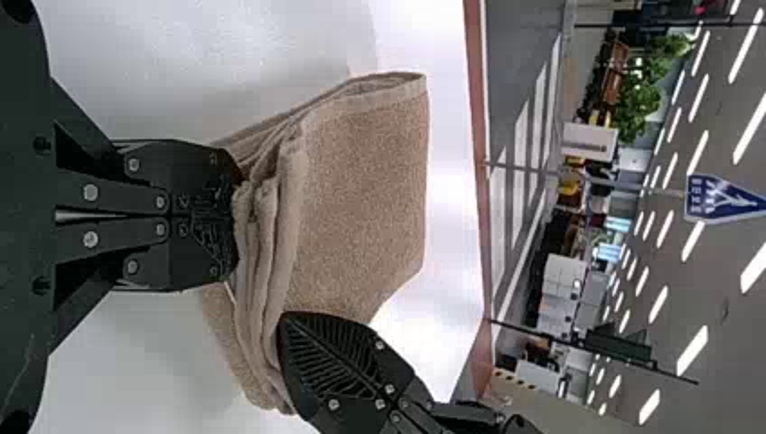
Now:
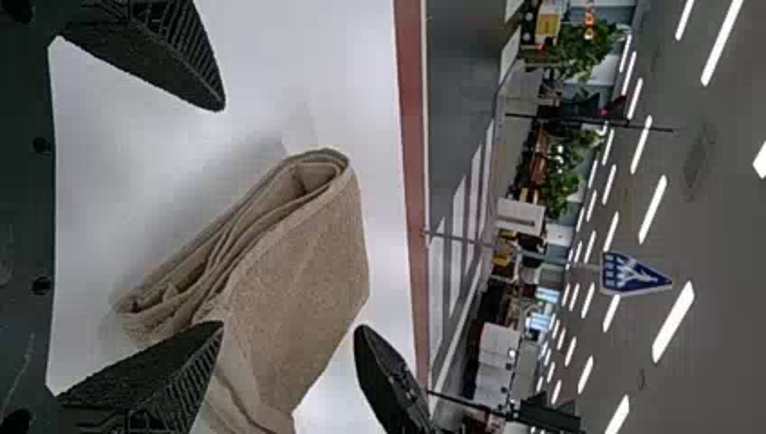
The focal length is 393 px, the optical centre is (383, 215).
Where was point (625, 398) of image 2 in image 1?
[704, 328]
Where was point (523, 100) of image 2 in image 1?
[595, 6]
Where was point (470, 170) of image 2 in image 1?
[534, 95]
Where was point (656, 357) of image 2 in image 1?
[745, 286]
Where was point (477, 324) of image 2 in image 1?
[541, 255]
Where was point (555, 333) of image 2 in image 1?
[625, 263]
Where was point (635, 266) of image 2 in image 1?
[727, 190]
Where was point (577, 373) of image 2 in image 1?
[648, 303]
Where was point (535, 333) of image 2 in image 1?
[603, 263]
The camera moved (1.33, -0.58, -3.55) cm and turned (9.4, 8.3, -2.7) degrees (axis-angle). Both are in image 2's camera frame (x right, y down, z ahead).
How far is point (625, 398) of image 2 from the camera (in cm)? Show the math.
In image 1: (704, 328)
Lens distortion: small
Corrected for the turn = (704, 328) rotated by (-9.4, -8.3, 2.7) degrees = (628, 400)
Disparity in x = 628 - 625 = 3 px, too small to triangulate
Depth ~ 495.5 cm
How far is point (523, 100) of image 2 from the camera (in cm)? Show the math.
In image 1: (595, 6)
Lens distortion: small
Corrected for the turn = (595, 6) rotated by (-9.4, -8.3, 2.7) degrees = (522, 100)
Disparity in x = 522 - 523 = -1 px, too small to triangulate
Depth ~ 781.2 cm
